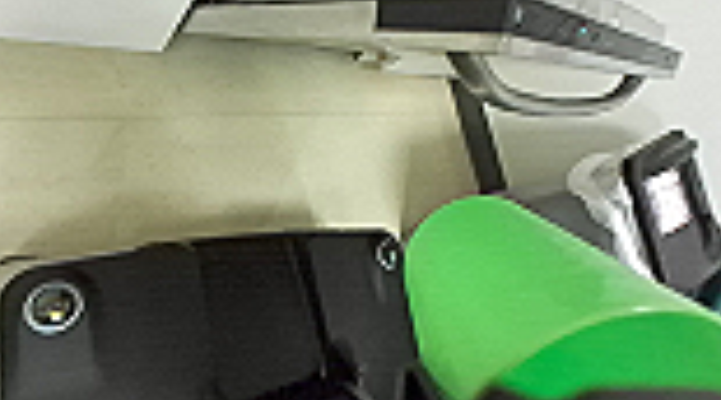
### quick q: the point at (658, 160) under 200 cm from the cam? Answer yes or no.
yes

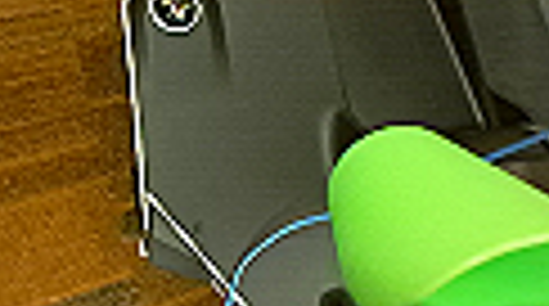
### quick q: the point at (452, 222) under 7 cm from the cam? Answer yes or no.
no

